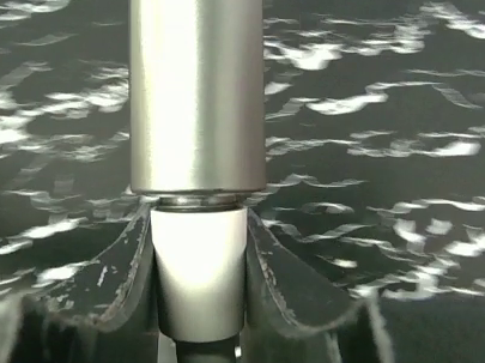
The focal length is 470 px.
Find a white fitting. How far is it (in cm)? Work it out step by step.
Location: (199, 247)
Endpoints: (198, 213), (200, 342)
Size in pixels = √((200 - 198)² + (342 - 213)²) = 129 px
True size ≈ 3.0 cm
Depth = focal length × true size / size in pixels = 470 × 3.0 / 129 = 10.9 cm
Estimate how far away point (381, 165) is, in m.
0.331
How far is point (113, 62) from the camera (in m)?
0.393
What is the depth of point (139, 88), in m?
0.110
